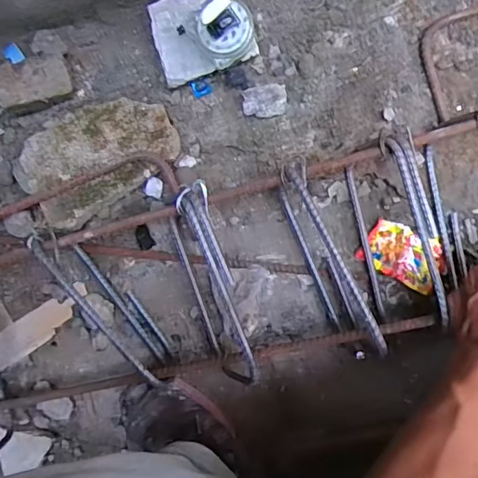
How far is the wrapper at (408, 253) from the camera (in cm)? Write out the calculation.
Edges: (367, 237), (446, 271)
True size ≈ 9.5 cm
Size in pixels = √((446 − 367)² + (271 − 237)²) = 86 px
Focal length ≈ 510 px
Distance = focal length × true size ÷ size in pixels = 510 × 9.5 ÷ 86 = 56.3 cm
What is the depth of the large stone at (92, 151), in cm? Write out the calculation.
Edges: (31, 194), (159, 104)
True size ≈ 17.6 cm
Size in pixels = √((159 − 31)² + (194 − 104)²) = 156 px
Distance = focal length × true size ÷ size in pixels = 510 × 17.6 ÷ 156 = 57.5 cm
